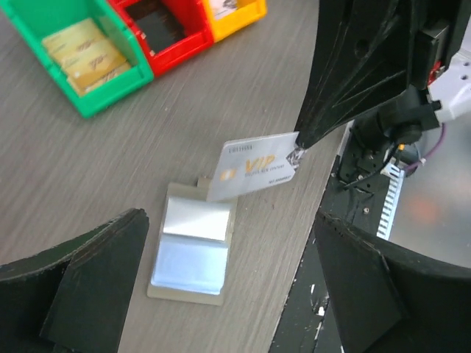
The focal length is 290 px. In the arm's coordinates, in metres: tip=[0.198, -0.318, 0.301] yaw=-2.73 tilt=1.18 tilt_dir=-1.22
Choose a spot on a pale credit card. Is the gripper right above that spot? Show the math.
Pale credit card: pixel (257, 163)
Going straight down, the gripper lands at: (202, 248)
Offset right in the image ≈ 0.025 m
Offset up in the image ≈ 0.042 m
Image right, in the arm's axes = (cos(yaw), sin(yaw)) = (cos(-2.73), sin(-2.73)) = (-0.916, -0.400)
Image up, in the arm's axes = (-sin(yaw), cos(yaw)) = (0.400, -0.916)
Move = offset right · image right + offset up · image up = 0.025 · (-0.916, -0.400) + 0.042 · (0.400, -0.916) = (-0.006, -0.048) m
Goal = tip + move = (0.198, -0.318) + (-0.006, -0.048) = (0.192, -0.366) m
Distance to move = √((-0.006)² + (-0.048)²) = 0.048 m
Lined up (within 0.02 m)? 0.048 ≥ 0.02, so no
